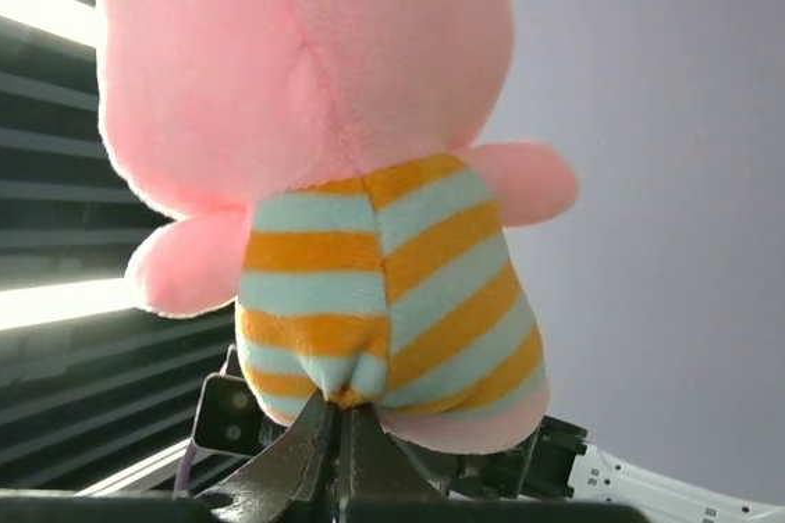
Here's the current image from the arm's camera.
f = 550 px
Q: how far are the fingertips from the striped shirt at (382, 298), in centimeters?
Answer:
3.7 cm
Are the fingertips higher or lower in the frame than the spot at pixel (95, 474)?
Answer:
Higher
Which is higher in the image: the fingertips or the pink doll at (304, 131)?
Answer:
The pink doll at (304, 131)
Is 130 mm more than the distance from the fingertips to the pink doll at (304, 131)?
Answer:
Yes
